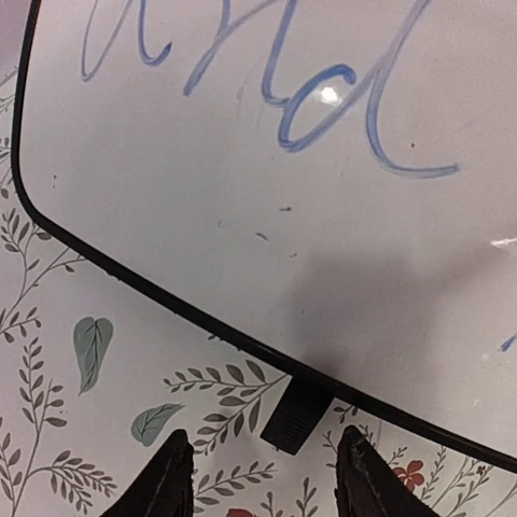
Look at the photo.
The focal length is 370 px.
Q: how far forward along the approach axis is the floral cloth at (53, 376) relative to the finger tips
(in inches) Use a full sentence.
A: Moving straight along its axis, the tool tip reaches the level of the floral cloth at (53, 376) after 1.4 in.
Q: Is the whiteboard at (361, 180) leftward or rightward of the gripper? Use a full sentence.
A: In this image, the whiteboard at (361, 180) sits on the gripper's right.
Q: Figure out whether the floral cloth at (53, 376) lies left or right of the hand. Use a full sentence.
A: To reach the floral cloth at (53, 376), the hand has to go left.
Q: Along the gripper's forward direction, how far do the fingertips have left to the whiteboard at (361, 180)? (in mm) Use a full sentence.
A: The approach-axis offset between the TCP and the whiteboard at (361, 180) is 10 mm.
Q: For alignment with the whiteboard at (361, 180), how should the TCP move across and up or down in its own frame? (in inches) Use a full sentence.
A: It's 0.8 in to the right and 2.8 in up in the gripper's frame.
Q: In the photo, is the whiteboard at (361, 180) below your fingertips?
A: No.
